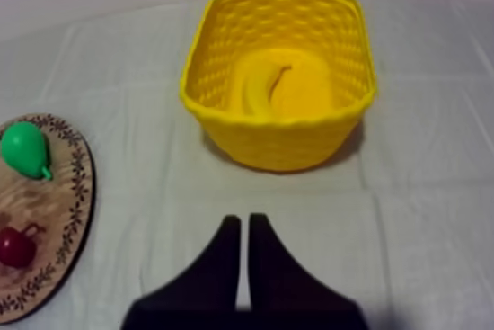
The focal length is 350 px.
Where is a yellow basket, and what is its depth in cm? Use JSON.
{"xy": [279, 136], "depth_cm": 29.4}
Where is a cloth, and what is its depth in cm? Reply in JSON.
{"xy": [450, 227], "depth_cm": 32.6}
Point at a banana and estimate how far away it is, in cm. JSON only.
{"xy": [257, 89], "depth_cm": 42.9}
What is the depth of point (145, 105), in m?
0.436
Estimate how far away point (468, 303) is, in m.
0.283
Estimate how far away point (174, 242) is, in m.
0.342
